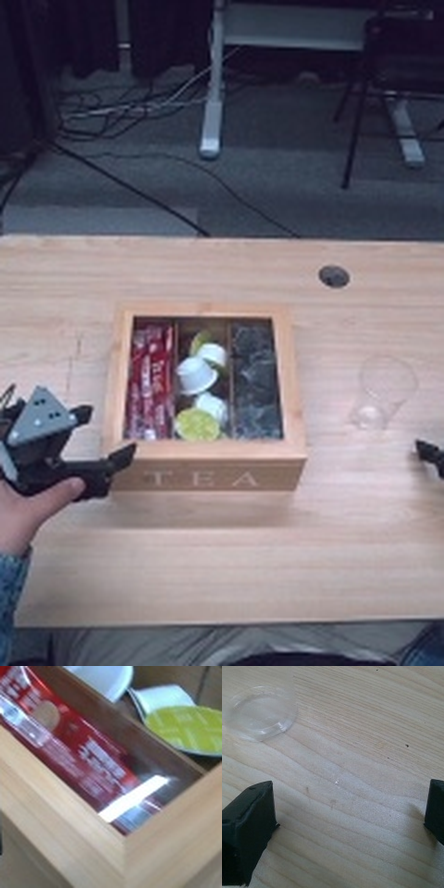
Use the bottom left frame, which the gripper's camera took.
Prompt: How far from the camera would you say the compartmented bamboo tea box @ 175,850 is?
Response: Around 0.133 metres.

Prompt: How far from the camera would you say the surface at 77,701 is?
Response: Around 0.203 metres.

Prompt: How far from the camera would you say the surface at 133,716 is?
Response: Around 0.218 metres.

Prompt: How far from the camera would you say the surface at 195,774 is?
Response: Around 0.170 metres.

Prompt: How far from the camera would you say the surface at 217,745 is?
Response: Around 0.179 metres.

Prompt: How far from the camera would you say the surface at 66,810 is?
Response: Around 0.138 metres.

